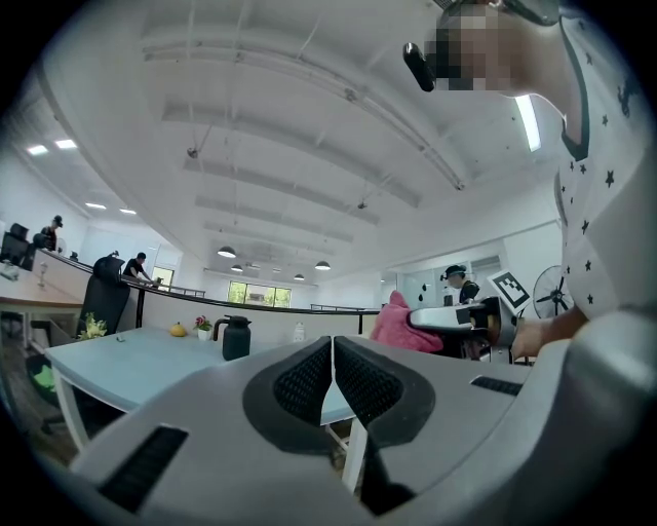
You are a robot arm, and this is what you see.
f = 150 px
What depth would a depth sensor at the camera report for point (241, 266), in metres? 6.07
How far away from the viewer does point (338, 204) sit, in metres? 4.21
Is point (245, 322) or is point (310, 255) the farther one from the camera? point (310, 255)
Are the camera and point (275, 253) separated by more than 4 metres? Yes.
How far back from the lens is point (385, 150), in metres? 2.34
